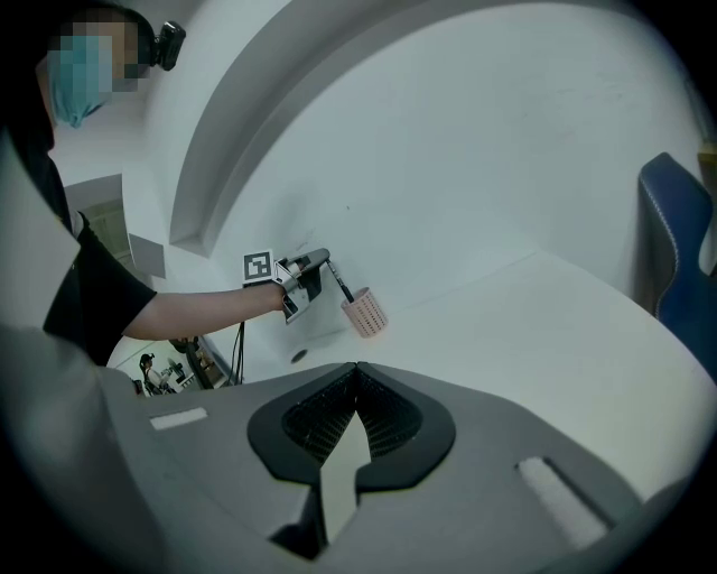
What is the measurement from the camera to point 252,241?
52.9 cm

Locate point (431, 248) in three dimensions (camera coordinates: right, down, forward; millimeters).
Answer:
(154, -72, 346)

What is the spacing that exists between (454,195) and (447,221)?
54 mm

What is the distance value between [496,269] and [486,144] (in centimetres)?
26.0

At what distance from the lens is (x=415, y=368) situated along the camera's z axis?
242 mm

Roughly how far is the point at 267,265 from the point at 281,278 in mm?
39

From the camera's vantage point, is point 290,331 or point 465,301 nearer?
point 465,301

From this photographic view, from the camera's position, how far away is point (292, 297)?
324mm

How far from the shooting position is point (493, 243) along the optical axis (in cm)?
29.4

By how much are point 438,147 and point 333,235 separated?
1.014ft

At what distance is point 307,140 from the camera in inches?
13.37

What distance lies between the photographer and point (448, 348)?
23.8 centimetres

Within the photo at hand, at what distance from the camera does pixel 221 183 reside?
0.486 metres

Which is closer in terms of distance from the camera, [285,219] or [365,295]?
[365,295]

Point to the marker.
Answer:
(342,285)

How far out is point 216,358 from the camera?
0.659m

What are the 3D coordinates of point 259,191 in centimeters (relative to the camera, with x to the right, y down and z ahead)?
(-31.4, -27.9, 44.2)

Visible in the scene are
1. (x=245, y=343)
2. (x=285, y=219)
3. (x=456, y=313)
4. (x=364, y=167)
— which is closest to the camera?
(x=456, y=313)
